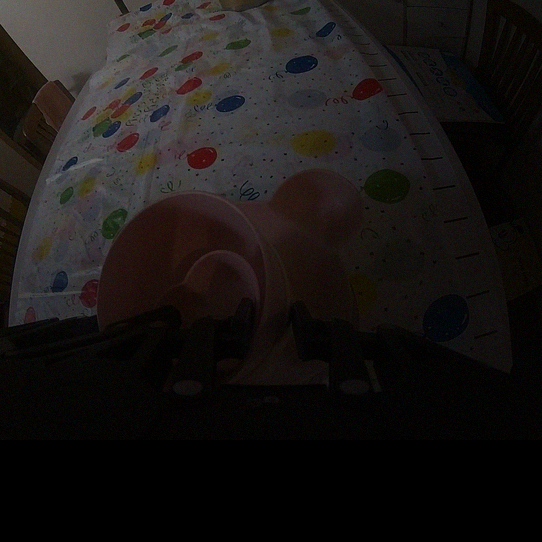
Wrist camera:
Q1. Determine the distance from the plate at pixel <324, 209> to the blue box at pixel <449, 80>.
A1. 84 centimetres

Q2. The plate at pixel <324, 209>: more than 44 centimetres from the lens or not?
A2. no

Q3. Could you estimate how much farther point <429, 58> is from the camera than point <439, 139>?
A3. 48 centimetres

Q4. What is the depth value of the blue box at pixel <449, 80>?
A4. 70 centimetres

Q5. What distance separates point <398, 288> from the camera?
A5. 22 centimetres

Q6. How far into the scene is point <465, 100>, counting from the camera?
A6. 65 centimetres

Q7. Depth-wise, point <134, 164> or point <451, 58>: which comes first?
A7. point <134, 164>

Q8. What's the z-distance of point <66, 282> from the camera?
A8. 33 centimetres

